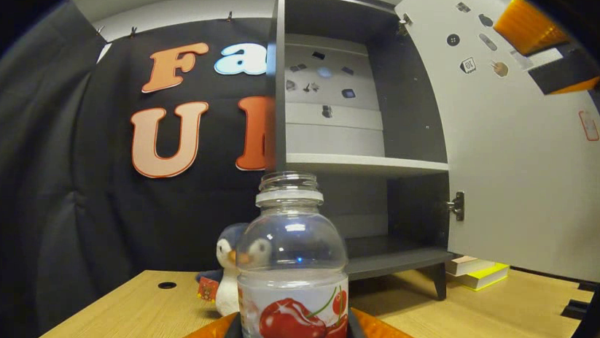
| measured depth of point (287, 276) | 0.10 m |
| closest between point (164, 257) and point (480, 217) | point (480, 217) |
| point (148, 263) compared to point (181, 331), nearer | point (181, 331) |
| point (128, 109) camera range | 0.69 m |
